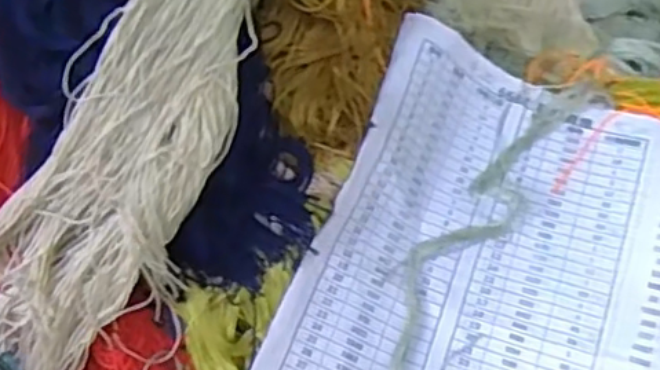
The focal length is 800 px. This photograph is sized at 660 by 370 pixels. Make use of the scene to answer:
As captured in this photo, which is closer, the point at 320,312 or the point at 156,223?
the point at 156,223

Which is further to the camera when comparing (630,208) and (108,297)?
(630,208)

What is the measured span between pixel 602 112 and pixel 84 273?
315 millimetres

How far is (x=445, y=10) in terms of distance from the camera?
640 mm

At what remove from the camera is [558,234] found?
46.7 centimetres

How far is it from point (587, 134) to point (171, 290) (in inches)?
10.44

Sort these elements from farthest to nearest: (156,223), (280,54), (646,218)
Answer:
(646,218), (280,54), (156,223)

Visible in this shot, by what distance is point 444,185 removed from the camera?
472 millimetres

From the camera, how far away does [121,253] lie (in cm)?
38.1

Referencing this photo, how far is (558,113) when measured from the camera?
500 millimetres

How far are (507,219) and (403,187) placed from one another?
0.208 ft

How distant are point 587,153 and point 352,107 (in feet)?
0.501

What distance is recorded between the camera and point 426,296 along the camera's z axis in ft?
1.460

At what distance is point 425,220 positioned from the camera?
463 millimetres

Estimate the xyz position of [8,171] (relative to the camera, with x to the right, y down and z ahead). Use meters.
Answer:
(-0.166, -0.008, 0.401)

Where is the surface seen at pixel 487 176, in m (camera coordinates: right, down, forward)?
(0.089, -0.004, 0.478)

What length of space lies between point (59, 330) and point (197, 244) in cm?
8.7

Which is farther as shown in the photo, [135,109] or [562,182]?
[562,182]

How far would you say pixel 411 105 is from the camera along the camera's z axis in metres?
0.461

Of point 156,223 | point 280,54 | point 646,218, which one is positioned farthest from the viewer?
point 646,218

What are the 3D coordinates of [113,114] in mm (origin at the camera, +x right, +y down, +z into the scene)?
(-102, -33, 375)

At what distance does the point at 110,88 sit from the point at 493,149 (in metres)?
0.231

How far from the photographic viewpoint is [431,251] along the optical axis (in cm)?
45.6
